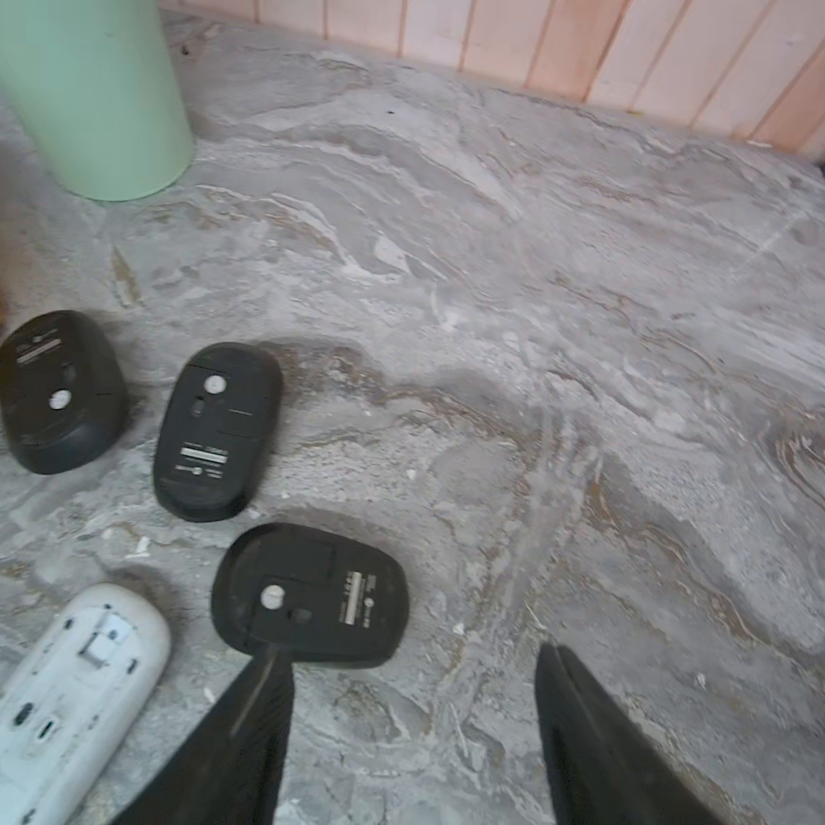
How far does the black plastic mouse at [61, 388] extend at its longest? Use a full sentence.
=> The longest measurement of the black plastic mouse at [61, 388] is around 0.091 meters.
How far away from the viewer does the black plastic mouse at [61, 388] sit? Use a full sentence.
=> Seen from the camera, the black plastic mouse at [61, 388] lies at a depth of 0.249 meters.
